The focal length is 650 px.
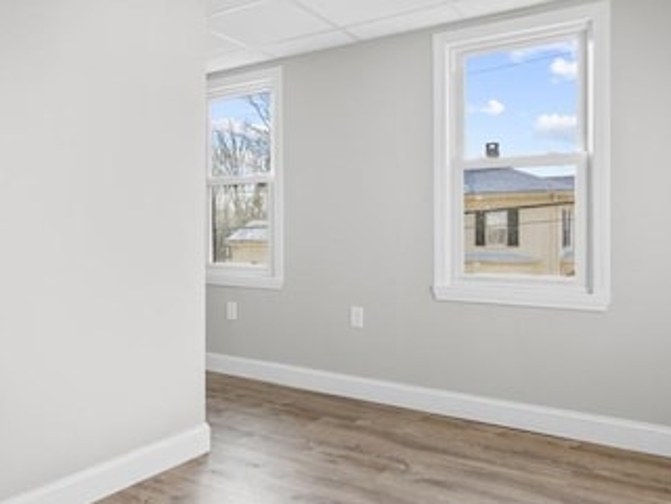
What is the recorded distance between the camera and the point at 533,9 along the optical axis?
373cm

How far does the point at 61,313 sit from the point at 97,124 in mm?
777

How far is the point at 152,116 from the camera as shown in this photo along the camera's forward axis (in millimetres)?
2782

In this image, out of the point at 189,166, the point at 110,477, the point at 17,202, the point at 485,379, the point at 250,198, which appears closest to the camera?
the point at 17,202

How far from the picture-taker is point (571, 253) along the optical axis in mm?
3776

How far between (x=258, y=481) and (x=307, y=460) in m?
0.35

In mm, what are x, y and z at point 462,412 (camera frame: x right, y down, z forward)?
(697, 924, 3994)

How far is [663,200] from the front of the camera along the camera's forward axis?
11.4 ft

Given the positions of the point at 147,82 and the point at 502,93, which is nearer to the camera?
the point at 147,82

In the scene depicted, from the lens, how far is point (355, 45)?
167 inches

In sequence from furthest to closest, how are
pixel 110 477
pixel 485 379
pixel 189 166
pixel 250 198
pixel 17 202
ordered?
pixel 250 198
pixel 485 379
pixel 189 166
pixel 110 477
pixel 17 202

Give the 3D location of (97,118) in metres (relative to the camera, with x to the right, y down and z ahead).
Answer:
(-0.97, -0.54, 2.49)

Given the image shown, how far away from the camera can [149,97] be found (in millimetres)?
2766

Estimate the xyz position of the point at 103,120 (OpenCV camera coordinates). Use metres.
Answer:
(-0.96, -0.54, 2.53)

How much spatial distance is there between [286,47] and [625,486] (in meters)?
3.04

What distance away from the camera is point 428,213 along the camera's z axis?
408 cm

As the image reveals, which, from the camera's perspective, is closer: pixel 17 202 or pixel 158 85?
pixel 17 202

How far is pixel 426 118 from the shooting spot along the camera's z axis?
4.06 metres

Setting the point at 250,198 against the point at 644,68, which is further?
the point at 250,198

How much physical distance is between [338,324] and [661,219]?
1890 mm

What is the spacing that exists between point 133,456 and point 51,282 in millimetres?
872

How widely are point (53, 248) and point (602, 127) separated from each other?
2776 mm

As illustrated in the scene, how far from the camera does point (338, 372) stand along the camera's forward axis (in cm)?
438
